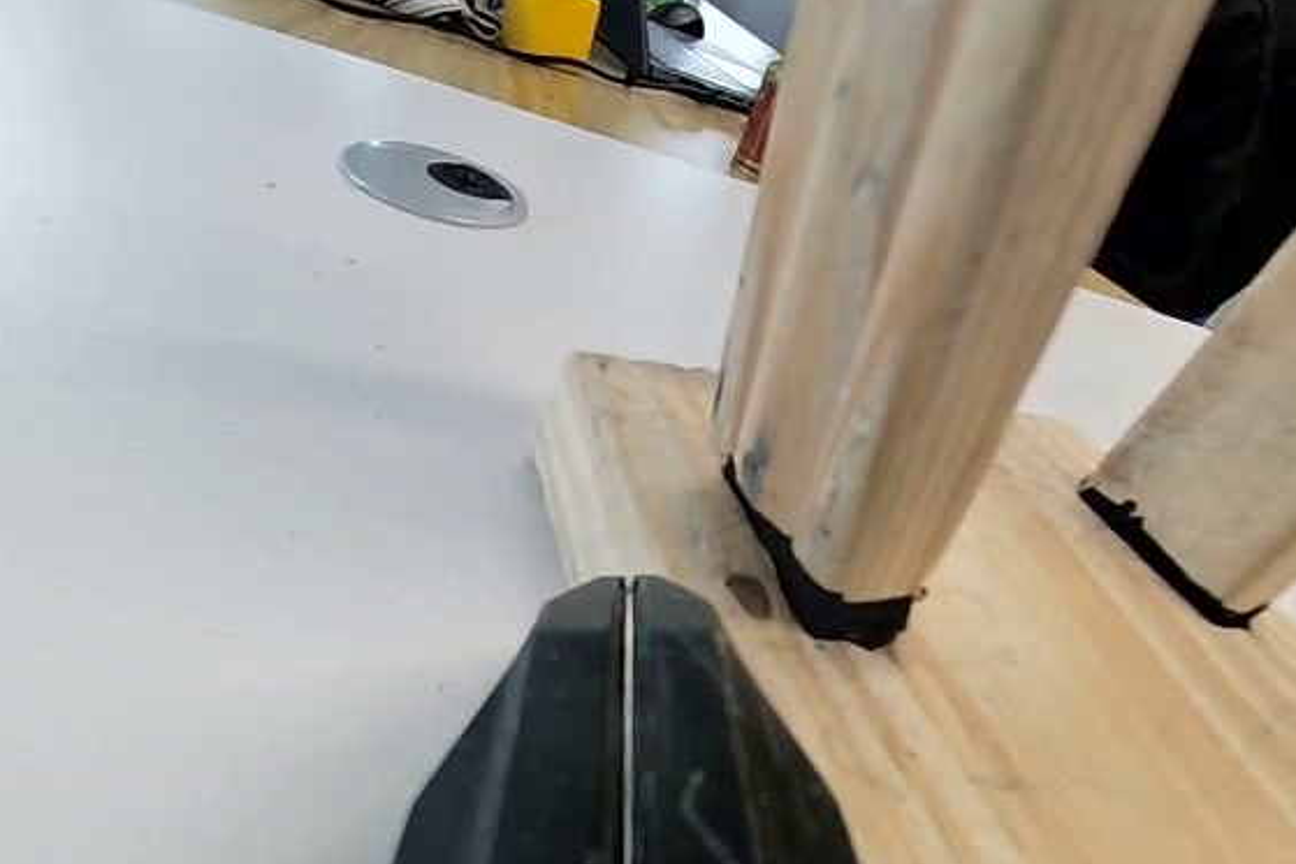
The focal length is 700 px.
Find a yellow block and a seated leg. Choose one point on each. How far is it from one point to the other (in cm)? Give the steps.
Yellow block: pixel (555, 15), depth ≈ 48.9 cm
Seated leg: pixel (940, 218), depth ≈ 8.2 cm
Gap across the image ≈ 33.1 cm
Depth gap = 48.9 - 8.2 = 40.7 cm
Distance = sqrt(gap across the image^2 + depth gap^2) = sqrt(33.1^2 + 40.7^2) = 52.5 cm
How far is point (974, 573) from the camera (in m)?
0.138
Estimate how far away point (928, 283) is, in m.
0.086
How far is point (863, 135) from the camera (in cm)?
8.6
